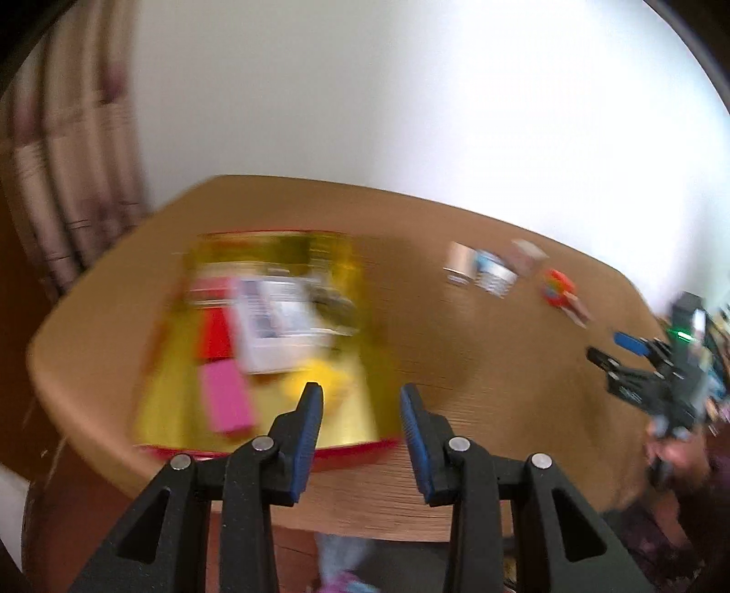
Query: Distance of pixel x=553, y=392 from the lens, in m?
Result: 0.257
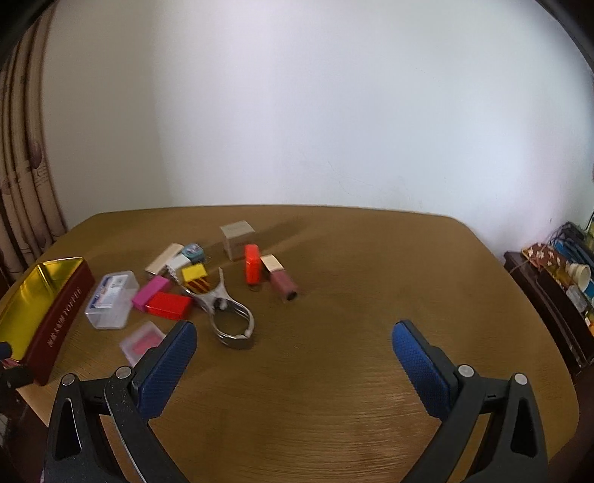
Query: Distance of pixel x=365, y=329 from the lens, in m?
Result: 0.241
